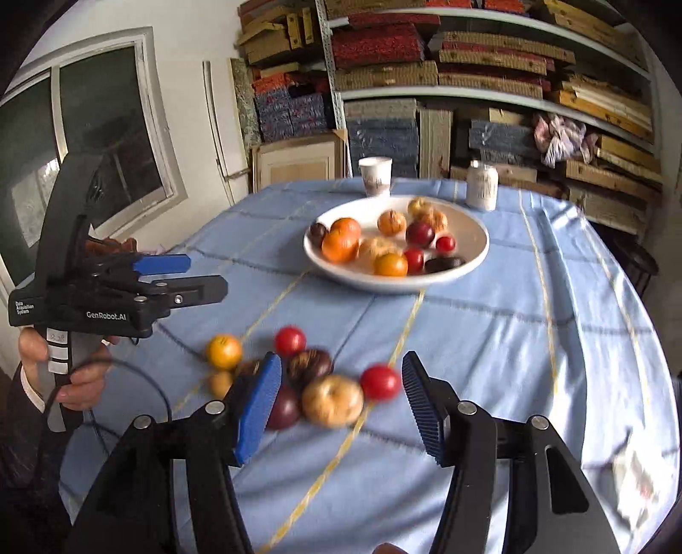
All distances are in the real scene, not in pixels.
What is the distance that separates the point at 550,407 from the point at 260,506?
0.768ft

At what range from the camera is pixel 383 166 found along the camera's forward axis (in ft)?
1.64

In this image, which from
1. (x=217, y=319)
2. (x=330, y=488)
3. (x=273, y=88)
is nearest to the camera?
(x=330, y=488)

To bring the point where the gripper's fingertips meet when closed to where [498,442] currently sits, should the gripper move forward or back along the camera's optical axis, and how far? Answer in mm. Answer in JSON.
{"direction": "back", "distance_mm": 69}

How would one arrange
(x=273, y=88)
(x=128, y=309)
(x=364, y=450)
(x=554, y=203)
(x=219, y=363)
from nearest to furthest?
(x=128, y=309), (x=364, y=450), (x=219, y=363), (x=554, y=203), (x=273, y=88)

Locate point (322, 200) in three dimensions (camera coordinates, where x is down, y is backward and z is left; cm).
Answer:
(-20.7, -58.1, 4.8)

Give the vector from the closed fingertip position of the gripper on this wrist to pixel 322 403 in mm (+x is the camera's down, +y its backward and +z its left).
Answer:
(44, -45, 15)

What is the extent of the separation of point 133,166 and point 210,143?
495 mm

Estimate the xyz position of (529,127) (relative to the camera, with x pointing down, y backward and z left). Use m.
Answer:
(-0.812, -0.865, -0.929)

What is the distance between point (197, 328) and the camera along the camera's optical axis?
29.4cm

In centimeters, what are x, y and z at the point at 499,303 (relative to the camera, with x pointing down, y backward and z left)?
(1.5, -26.0, -17.8)

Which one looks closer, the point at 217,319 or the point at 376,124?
the point at 217,319

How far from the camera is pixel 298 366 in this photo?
8.36 inches

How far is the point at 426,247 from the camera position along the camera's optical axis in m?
0.34

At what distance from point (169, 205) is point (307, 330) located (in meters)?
1.37

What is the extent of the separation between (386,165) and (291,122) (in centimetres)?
127.1

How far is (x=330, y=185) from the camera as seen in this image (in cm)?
67.1

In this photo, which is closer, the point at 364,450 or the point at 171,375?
the point at 364,450

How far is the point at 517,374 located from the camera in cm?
18.9

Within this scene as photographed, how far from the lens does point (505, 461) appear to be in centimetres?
13.2

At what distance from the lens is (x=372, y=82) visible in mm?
1013

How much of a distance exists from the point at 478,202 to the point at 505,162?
901 millimetres

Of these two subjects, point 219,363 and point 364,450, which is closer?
point 364,450

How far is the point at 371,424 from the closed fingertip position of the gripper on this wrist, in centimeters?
8.6

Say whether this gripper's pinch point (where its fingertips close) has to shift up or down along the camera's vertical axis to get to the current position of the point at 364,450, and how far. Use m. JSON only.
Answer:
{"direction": "down", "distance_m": 0.079}

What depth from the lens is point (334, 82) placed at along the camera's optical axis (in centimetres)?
108.6

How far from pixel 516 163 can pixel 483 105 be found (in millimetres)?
349
